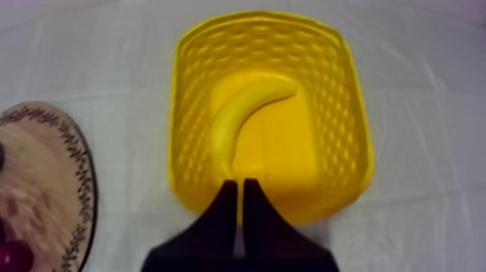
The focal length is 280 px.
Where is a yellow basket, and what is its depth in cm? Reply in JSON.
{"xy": [340, 108], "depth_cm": 29.7}
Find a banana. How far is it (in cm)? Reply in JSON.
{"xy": [243, 108], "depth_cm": 33.9}
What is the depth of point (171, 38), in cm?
38.9
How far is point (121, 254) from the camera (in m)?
0.285
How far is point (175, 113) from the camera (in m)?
0.241
